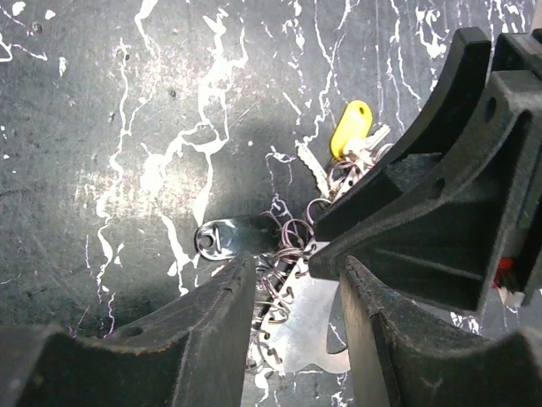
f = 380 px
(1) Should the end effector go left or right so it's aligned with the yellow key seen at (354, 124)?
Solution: right
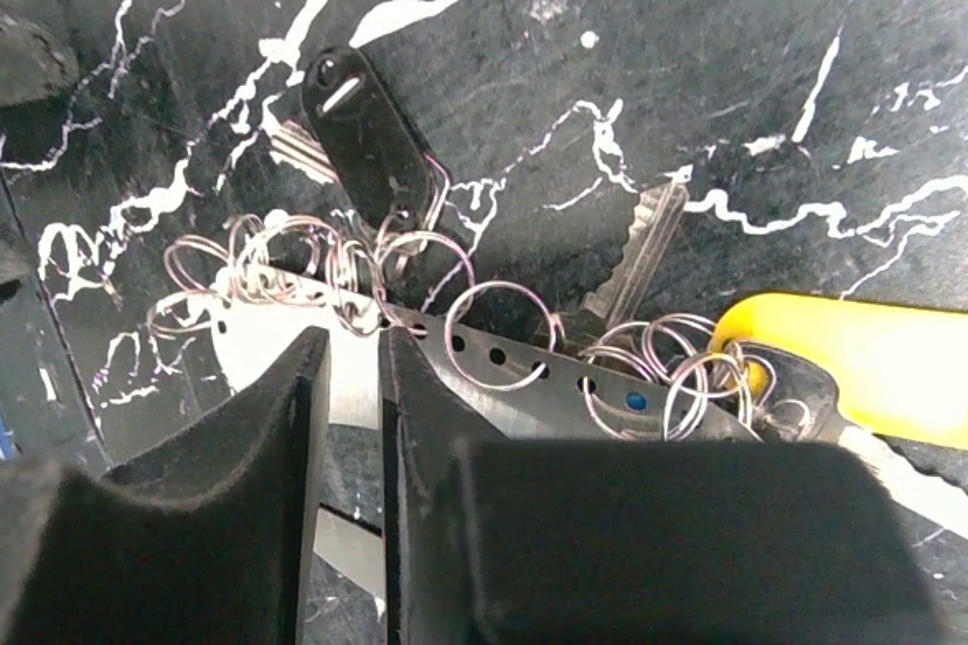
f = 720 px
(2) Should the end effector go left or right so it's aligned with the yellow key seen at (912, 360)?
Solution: right
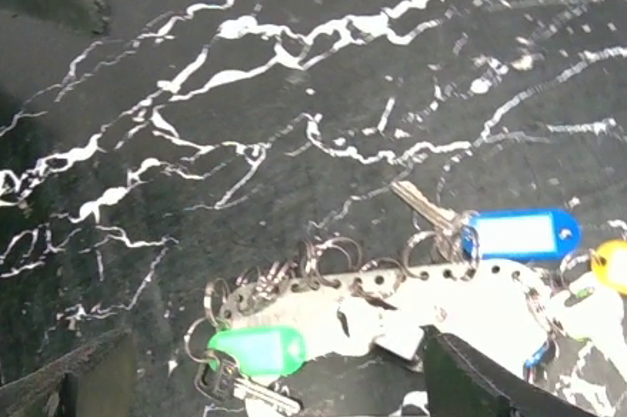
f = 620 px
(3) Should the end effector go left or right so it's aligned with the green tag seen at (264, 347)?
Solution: left
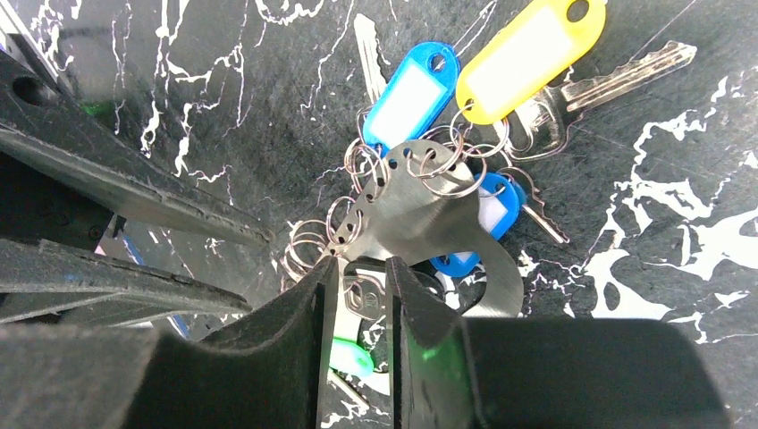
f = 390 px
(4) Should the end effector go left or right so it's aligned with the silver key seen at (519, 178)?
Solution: right
